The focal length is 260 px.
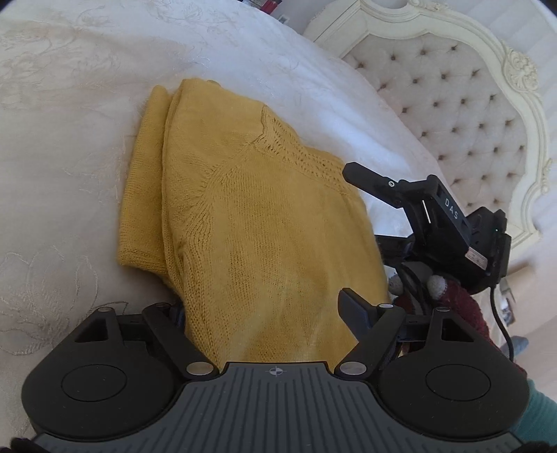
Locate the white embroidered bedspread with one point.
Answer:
[52, 174]

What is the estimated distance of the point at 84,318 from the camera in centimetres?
8.0

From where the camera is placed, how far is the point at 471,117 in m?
0.94

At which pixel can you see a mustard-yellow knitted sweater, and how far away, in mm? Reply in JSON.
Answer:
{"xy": [244, 209], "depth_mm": 149}

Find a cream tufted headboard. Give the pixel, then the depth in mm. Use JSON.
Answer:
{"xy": [453, 105], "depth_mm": 964}

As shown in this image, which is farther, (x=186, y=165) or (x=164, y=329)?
(x=186, y=165)

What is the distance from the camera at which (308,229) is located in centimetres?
17.8

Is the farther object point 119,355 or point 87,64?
point 87,64

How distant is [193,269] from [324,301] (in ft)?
0.28

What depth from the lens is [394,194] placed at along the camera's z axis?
0.18 meters

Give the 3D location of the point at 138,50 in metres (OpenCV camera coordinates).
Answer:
(-0.128, -0.170, 0.172)

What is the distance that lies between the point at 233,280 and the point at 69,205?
90 mm

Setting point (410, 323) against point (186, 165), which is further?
point (186, 165)

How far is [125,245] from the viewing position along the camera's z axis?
0.10 m

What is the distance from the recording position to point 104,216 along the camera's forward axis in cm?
10.7

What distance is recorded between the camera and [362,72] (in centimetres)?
109.4

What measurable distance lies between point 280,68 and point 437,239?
362mm

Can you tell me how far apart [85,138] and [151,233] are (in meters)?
0.07

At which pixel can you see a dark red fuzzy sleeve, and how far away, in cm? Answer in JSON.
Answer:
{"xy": [460, 307], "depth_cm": 18.1}

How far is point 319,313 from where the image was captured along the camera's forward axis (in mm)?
152

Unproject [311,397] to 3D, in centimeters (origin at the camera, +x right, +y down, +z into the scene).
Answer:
(0.8, 3.8, 5.1)

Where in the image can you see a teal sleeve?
[536, 411]
